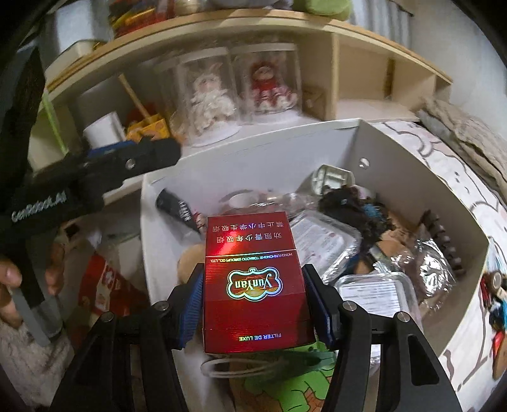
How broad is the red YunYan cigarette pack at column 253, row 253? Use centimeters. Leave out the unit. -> 5
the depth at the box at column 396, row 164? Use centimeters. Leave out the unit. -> 21
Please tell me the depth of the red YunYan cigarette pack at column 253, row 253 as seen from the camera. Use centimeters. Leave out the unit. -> 11
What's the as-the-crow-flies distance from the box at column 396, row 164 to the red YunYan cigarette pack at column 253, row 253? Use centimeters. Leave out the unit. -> 24
